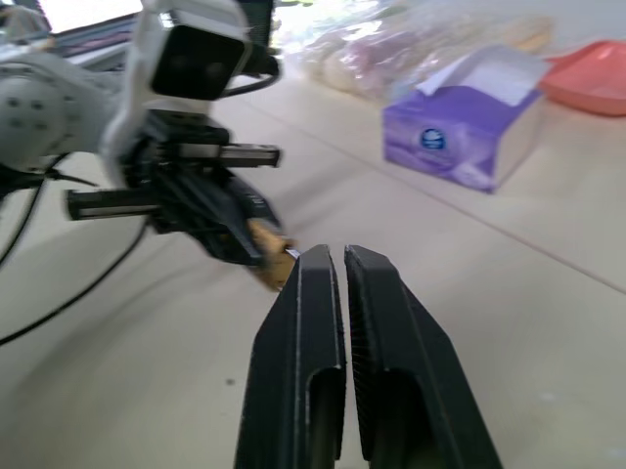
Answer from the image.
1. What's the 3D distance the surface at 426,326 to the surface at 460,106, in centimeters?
About 30.4 centimeters.
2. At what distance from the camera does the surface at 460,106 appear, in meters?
About 0.325 meters.
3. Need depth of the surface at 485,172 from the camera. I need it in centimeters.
About 32.5 centimeters.
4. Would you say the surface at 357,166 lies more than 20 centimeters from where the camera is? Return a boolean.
True
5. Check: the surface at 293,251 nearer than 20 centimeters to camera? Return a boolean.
True
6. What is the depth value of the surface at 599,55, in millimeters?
About 466 millimeters.
